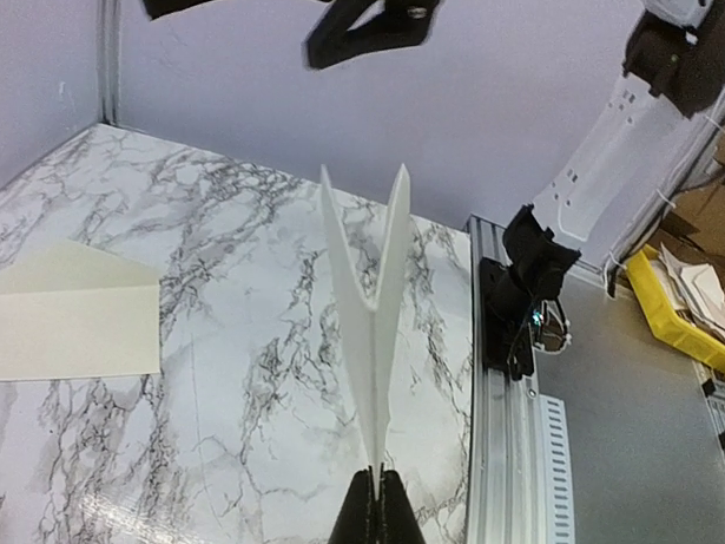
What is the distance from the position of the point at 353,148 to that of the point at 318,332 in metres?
0.343

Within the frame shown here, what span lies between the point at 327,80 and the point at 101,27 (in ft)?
1.431

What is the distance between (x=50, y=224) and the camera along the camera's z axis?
404 millimetres

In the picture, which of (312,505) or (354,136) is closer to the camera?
(312,505)

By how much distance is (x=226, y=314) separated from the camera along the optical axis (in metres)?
0.394

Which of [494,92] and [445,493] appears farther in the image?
[494,92]

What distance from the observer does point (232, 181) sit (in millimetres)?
561

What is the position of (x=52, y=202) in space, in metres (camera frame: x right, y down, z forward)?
(-0.430, -0.098, 0.432)

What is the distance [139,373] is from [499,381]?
37.9 cm

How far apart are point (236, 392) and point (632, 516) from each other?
0.458 meters

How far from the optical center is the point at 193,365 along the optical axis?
0.343 metres

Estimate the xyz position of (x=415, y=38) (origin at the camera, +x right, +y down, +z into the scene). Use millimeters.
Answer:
(25, -112, 168)

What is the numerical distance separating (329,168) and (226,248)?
27.0 cm

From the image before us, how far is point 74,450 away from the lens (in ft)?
0.820

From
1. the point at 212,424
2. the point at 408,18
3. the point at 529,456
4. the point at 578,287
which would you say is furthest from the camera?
the point at 578,287

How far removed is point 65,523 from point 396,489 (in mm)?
308

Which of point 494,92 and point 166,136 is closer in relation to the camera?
point 494,92

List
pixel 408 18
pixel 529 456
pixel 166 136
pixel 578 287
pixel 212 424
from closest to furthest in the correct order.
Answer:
pixel 408 18
pixel 212 424
pixel 529 456
pixel 578 287
pixel 166 136

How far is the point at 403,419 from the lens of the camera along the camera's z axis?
362mm

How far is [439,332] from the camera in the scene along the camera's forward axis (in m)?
0.454

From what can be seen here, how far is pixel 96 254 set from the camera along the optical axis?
0.397 m

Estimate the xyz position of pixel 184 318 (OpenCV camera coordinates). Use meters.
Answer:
(-0.182, 0.046, 0.377)

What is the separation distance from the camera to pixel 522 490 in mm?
331
